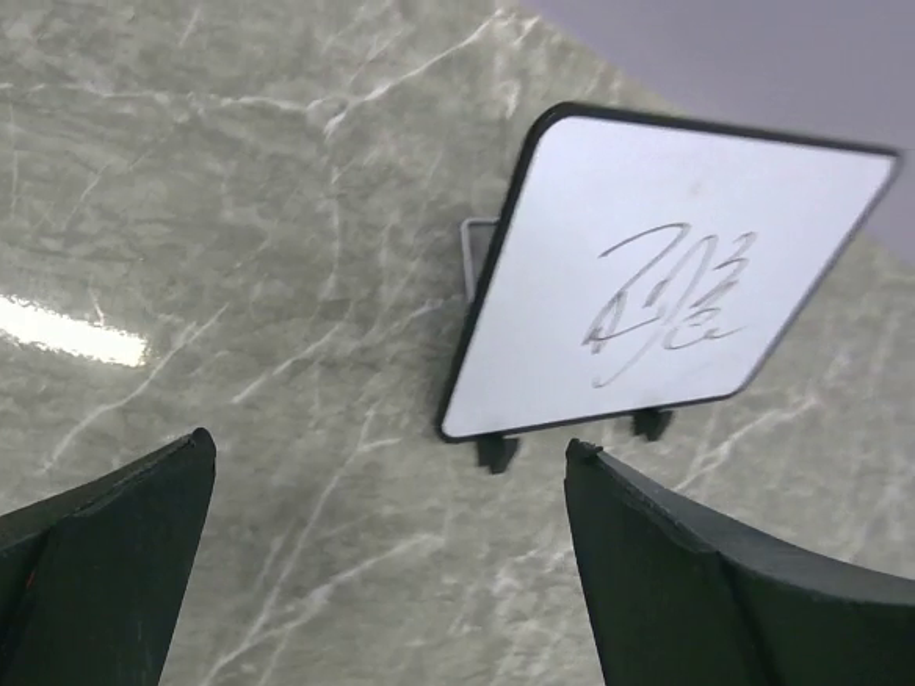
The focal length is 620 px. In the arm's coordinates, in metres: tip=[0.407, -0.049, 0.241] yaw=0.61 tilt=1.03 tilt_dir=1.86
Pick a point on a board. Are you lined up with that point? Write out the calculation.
Board: pixel (661, 246)
Spot straight below the gripper: (216, 434)
Error right in the picture ≈ 0.225 m
Error up in the picture ≈ 0.112 m
Picture right, in the arm's axes = (cos(yaw), sin(yaw)) = (cos(0.61), sin(0.61)) = (0.820, 0.573)
Picture up, in the arm's axes = (-sin(yaw), cos(yaw)) = (-0.573, 0.820)
Move = error right × picture right + error up × picture up = 0.225 × (0.820, 0.573) + 0.112 × (-0.573, 0.820) = (0.120, 0.221) m
Goal = tip + move = (0.407, -0.049) + (0.120, 0.221) = (0.527, 0.172) m
Length of the move = √(0.120² + 0.221²) = 0.251 m
Lined up (within 0.02 m)? 0.251 ≥ 0.02, so no
